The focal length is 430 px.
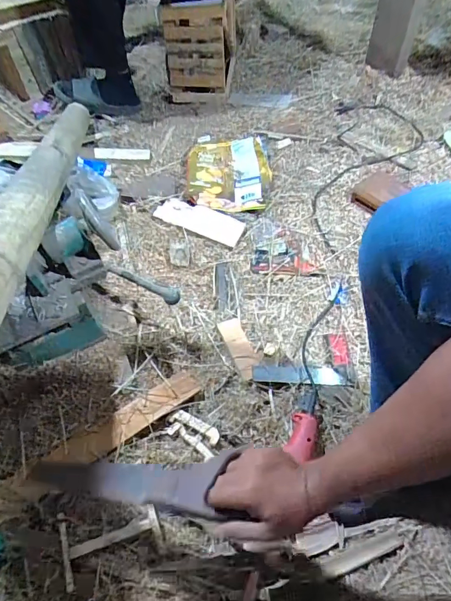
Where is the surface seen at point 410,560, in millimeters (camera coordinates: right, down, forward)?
(285, 401, 661)

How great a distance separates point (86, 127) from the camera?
139.4 centimetres

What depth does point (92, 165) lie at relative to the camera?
1117mm

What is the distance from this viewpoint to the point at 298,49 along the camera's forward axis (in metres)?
1.63

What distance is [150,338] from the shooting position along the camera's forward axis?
0.87m

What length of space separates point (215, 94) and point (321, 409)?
1.18 metres

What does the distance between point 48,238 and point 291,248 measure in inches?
22.58

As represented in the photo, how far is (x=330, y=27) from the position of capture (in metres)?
1.78

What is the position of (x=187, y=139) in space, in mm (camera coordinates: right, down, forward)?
(-116, -499, 1326)

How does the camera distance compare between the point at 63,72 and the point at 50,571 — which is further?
the point at 63,72

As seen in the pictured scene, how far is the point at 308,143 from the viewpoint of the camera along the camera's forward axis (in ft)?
4.30

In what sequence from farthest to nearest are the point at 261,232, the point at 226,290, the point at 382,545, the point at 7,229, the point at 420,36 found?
the point at 420,36
the point at 261,232
the point at 226,290
the point at 382,545
the point at 7,229

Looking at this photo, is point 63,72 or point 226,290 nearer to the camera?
point 226,290

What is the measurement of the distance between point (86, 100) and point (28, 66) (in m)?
0.22

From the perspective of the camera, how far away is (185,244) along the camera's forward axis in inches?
41.20

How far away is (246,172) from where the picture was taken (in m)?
1.22

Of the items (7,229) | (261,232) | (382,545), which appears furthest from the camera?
(261,232)

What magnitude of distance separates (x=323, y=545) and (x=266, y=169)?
36.64 inches

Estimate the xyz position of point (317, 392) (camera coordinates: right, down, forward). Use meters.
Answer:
(0.172, 0.171, 0.799)

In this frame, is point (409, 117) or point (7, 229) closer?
point (7, 229)

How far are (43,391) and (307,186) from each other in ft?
2.75

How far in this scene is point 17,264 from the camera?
0.55 meters

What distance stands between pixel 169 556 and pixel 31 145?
1.20m
